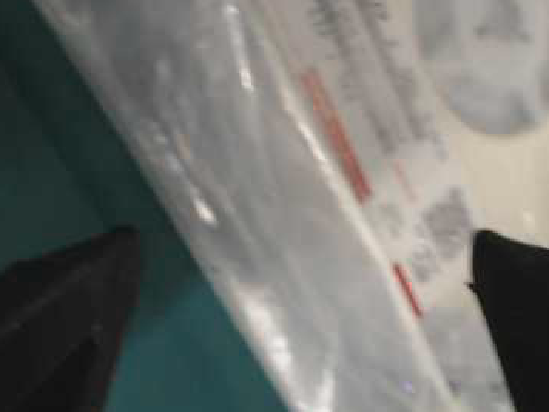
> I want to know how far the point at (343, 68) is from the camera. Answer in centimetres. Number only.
20.0
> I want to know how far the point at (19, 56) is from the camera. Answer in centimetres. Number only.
16.1
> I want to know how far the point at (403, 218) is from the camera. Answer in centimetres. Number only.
21.1
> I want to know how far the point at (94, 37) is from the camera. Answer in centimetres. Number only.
16.8
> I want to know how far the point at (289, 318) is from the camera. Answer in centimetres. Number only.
19.2
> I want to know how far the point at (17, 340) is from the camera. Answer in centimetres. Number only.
10.4
